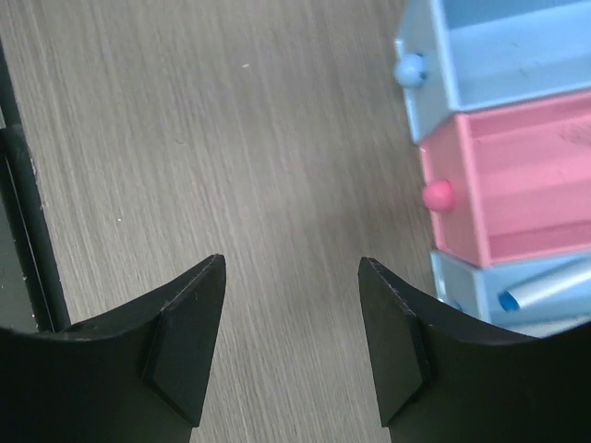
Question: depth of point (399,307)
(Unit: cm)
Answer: 9.1 centimeters

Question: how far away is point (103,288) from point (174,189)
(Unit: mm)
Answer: 93 millimeters

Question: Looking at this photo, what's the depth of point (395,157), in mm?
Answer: 246 millimeters

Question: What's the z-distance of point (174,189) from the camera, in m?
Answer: 0.261 meters

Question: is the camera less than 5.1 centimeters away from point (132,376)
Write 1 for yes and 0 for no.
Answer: 0

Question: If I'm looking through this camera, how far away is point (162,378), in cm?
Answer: 8.1 centimeters

